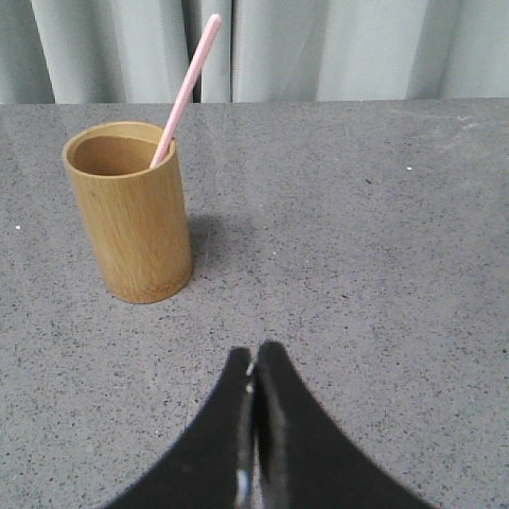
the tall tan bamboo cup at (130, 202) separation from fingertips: 270 mm
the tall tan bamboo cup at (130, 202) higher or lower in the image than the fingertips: higher
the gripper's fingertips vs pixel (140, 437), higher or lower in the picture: higher
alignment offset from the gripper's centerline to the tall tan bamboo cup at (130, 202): 90 mm left, then 31 mm down
